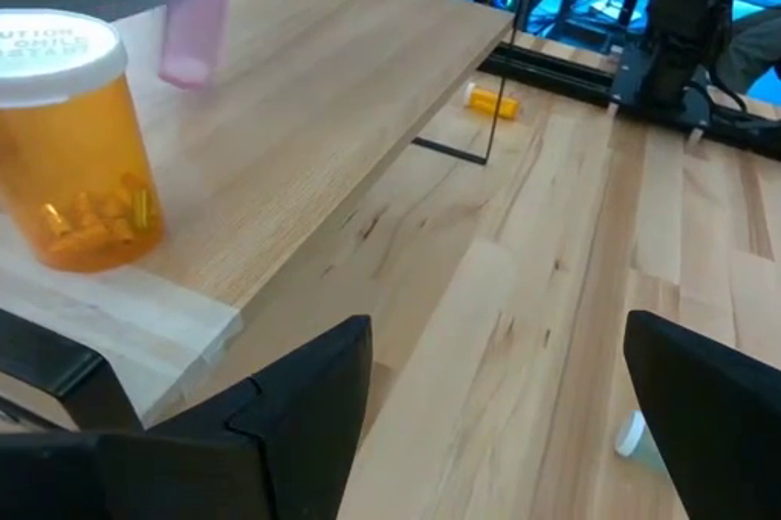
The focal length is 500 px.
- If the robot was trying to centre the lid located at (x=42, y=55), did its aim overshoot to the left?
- No.
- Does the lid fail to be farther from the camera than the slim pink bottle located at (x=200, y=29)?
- Yes.
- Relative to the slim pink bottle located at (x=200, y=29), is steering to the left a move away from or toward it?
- Toward.
